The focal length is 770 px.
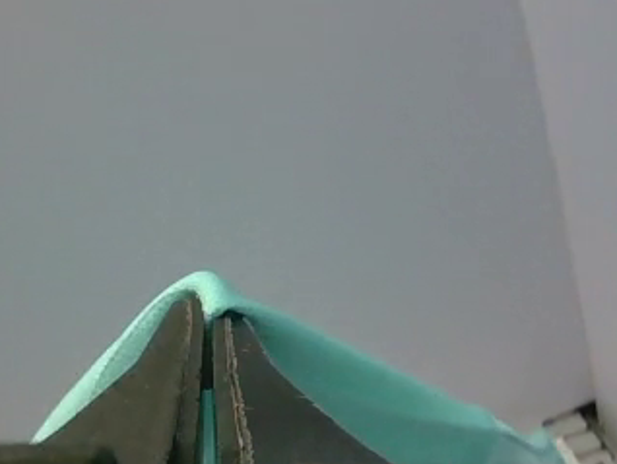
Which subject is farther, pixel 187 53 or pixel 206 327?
pixel 187 53

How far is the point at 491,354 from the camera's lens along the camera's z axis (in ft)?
2.834

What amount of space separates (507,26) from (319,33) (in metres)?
0.170

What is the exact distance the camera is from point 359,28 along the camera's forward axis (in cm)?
66.4

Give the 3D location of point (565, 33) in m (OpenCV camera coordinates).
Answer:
(0.205, -0.159, 0.640)

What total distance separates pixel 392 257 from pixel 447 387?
0.616ft

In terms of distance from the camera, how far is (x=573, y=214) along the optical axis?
0.779m

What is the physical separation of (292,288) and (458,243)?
17.3cm

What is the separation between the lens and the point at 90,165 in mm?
662

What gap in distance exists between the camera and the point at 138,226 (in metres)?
0.699

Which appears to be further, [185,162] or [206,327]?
[185,162]

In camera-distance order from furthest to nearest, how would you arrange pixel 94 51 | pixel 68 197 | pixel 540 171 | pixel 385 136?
1. pixel 540 171
2. pixel 385 136
3. pixel 68 197
4. pixel 94 51

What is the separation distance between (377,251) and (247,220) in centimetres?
13.7

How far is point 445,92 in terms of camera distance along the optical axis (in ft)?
2.329

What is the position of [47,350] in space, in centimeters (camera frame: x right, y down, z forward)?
(-26.0, 11.8, 73.6)

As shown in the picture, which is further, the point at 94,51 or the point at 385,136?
the point at 385,136

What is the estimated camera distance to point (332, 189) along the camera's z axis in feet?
2.387

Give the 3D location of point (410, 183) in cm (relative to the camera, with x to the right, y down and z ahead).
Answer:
(9.5, -4.6, 74.3)

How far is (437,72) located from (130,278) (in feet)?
1.119

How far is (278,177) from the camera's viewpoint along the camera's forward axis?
710 millimetres

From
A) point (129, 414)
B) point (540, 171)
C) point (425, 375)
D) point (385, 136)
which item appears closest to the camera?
point (129, 414)

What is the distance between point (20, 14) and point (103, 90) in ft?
0.298

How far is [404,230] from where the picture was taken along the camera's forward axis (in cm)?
76.6
